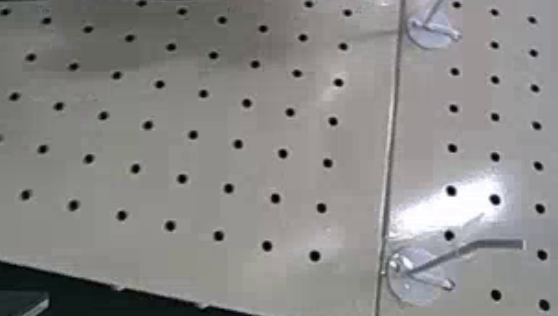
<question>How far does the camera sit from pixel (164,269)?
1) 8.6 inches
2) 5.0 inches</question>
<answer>1</answer>
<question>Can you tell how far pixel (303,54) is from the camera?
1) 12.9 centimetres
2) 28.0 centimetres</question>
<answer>2</answer>
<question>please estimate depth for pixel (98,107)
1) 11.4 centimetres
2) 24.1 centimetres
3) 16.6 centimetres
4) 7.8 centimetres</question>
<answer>2</answer>
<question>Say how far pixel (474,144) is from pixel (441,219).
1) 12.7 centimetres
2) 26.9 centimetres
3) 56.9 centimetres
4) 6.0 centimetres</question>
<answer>4</answer>
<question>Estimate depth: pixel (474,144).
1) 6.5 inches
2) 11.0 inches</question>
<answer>2</answer>
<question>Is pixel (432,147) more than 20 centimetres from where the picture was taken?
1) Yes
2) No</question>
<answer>1</answer>
